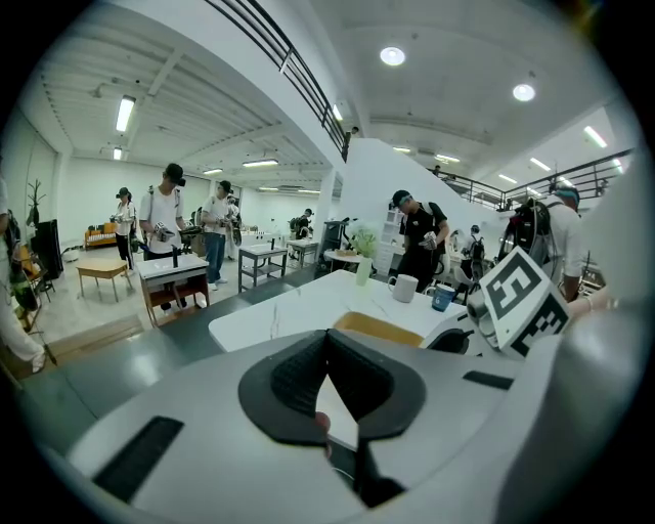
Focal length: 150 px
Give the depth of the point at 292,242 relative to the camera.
It's roughly 334.9 centimetres from the lens.
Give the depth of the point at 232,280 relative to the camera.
It's roughly 244.9 centimetres from the lens.
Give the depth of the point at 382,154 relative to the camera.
It's roughly 357.4 centimetres from the lens.
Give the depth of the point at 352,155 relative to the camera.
It's roughly 386.6 centimetres from the lens.
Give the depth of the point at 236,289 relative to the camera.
It's roughly 219.8 centimetres from the lens.
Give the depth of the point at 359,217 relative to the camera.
It's roughly 395.5 centimetres from the lens.
